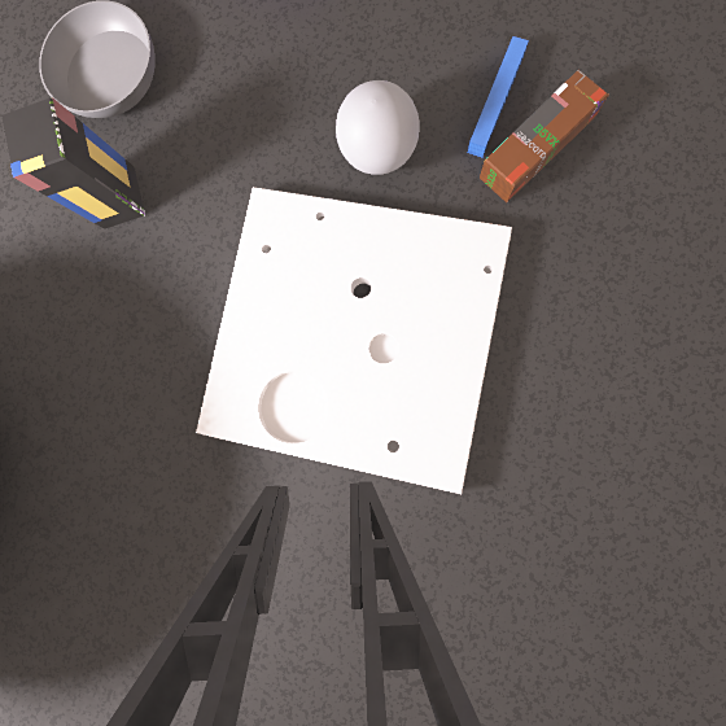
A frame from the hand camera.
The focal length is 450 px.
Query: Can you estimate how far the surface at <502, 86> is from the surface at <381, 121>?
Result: 7.7 cm
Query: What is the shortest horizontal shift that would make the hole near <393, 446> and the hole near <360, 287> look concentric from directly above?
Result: 8.3 cm
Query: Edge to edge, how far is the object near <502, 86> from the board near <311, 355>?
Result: 4.1 cm
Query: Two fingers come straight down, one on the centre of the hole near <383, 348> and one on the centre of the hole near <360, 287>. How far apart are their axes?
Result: 3.4 cm
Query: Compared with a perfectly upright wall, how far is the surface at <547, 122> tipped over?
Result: 90°
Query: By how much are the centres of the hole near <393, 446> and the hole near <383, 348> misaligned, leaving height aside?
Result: 5.0 cm
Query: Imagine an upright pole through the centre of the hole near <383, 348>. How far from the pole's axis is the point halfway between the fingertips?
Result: 5.2 cm
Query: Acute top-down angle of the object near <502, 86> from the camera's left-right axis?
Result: 68°
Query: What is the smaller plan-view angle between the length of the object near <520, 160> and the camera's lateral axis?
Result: 44°
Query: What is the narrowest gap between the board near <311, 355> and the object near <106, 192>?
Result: 6.5 cm
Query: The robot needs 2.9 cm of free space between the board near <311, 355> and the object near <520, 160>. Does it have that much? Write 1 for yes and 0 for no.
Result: 0
